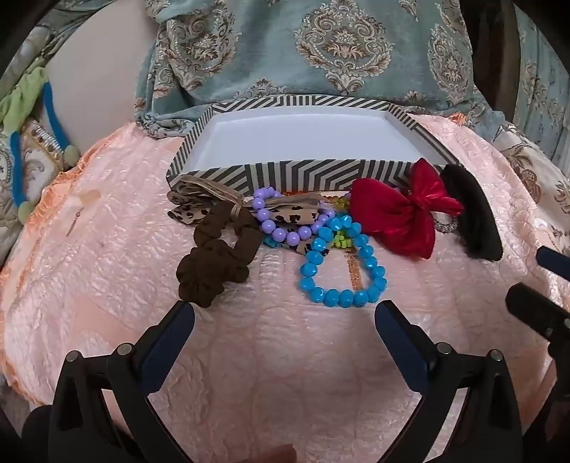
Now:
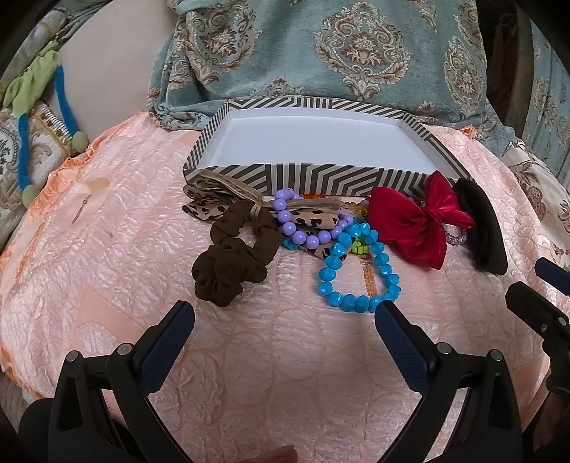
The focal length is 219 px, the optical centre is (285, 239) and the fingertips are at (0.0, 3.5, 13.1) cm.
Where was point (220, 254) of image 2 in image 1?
[201, 256]
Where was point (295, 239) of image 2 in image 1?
[275, 236]
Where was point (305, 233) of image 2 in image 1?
[285, 230]
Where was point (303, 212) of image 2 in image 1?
[282, 209]
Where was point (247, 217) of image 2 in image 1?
[228, 218]
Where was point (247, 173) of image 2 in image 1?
[227, 175]
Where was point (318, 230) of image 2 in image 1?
[298, 226]
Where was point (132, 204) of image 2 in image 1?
[121, 213]
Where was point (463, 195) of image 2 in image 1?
[451, 181]
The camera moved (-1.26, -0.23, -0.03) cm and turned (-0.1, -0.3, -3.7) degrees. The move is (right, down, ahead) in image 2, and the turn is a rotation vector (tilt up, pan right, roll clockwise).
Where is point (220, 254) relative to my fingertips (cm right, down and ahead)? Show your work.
Same point in image 1: (201, 256)
Lens distortion: too large to triangulate
Depth by eye ≈ 13.1 cm
Right of the camera ≈ -4.0 cm
Down from the camera ≈ 1.0 cm
Offset = (right, down, depth) − fingertips = (-4.0, 1.0, 13.1) − (0.0, 3.5, 13.1) = (-4.0, -2.5, 0.0) cm
Would closing now pinch that exact spot? no
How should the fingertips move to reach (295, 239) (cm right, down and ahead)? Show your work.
Same point in image 1: (275, 236)
Lens distortion: small
With the camera's turn undone = (275, 236) rotated by (0.1, 0.3, 3.7) degrees = (276, 235)
Shift in x = 276 − 295 = -19 px
Pixels from centre = 276 − 285 = -9 px
Depth = (focal length × move right − pixels from centre × move ahead) / shift = (219 × (-1.26) − (-9) × (-0.03)) / (-19) = (-275.94 − 0.27) / (-19) = -276.21 / (-19) = 14.5 cm
Right of the camera = (x − centre x) × depth / focal length = (295 − 285) × 14.5 / 219 = 0.7 cm
Down from the camera = (y − centre y) × depth / focal length = (239 − 239) × 14.5 / 219 = 0.0 cm
Offset = (right, down, depth) − fingertips = (0.7, 0.0, 14.5) − (0.0, 3.5, 13.1) = (0.7, -3.5, 1.4) cm
Would closing now pinch that exact spot? no
